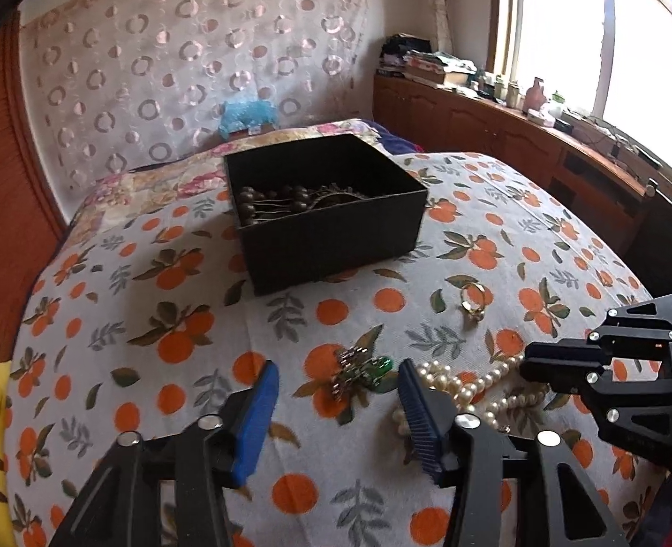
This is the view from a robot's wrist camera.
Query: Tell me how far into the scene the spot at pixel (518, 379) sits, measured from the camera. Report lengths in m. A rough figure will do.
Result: 0.14 meters
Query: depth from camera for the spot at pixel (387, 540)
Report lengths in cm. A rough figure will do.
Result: 9 centimeters
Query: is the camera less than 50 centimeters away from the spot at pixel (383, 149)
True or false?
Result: false
